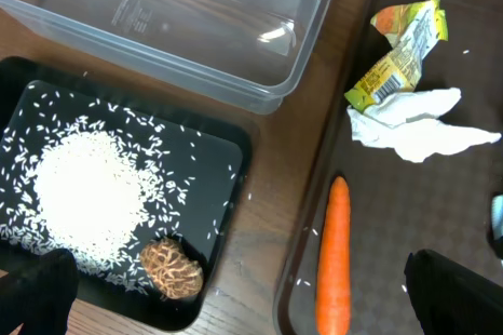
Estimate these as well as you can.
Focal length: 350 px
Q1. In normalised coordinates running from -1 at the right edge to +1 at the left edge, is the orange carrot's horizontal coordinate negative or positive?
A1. negative

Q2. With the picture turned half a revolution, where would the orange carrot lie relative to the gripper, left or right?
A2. left

